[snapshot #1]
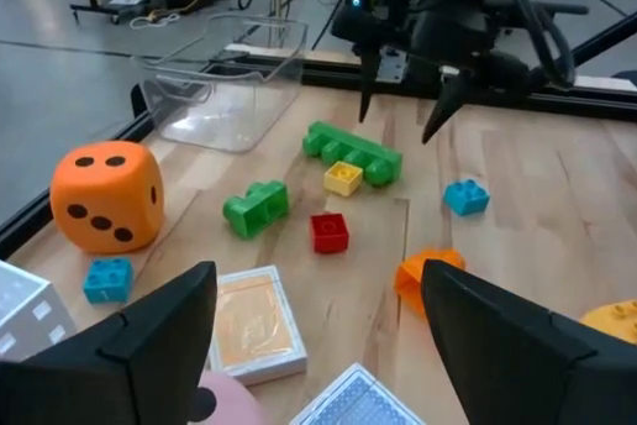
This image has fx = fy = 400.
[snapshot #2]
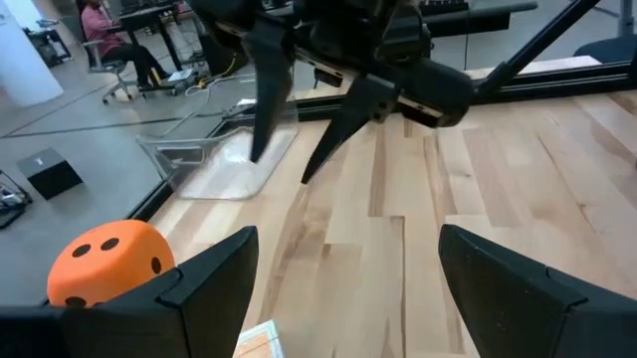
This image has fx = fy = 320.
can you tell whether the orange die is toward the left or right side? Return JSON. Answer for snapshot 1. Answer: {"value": "left"}
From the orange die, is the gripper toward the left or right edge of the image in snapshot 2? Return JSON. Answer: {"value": "right"}
